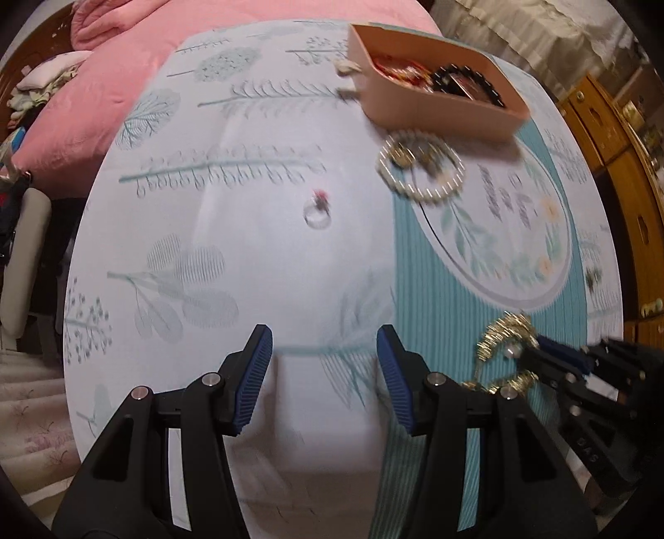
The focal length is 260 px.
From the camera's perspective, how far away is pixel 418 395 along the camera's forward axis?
0.235 ft

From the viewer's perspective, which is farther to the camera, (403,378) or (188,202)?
(188,202)

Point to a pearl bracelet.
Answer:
(421, 170)

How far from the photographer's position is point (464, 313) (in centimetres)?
15.5

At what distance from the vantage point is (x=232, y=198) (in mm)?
171

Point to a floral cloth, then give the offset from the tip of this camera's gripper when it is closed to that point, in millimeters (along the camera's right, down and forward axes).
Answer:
(248, 249), offset (-50, -43, 31)

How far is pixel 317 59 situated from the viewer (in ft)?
0.730

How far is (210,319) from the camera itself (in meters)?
0.149

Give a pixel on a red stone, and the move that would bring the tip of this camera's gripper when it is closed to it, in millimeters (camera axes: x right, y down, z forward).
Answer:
(317, 210), offset (-6, -70, 40)

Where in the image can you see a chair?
[24,257]

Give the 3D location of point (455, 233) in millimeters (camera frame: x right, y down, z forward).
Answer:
(96, -21, 170)

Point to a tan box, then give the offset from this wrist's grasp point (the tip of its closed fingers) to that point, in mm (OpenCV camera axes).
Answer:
[436, 104], offset (86, -157, 27)

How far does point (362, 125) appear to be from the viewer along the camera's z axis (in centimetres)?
19.3

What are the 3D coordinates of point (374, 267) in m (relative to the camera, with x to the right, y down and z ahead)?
(0.031, 0.004, 0.161)

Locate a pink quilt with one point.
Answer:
[103, 83]

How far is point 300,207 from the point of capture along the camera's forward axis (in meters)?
0.171

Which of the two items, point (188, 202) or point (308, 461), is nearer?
point (308, 461)

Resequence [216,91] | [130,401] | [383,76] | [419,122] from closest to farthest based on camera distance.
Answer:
[130,401] → [383,76] → [419,122] → [216,91]

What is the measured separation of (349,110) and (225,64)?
0.175m

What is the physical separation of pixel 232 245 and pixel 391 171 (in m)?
0.127

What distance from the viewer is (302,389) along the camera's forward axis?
14.0 cm

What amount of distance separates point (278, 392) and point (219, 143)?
19.4 cm

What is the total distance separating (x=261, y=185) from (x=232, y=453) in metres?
0.189
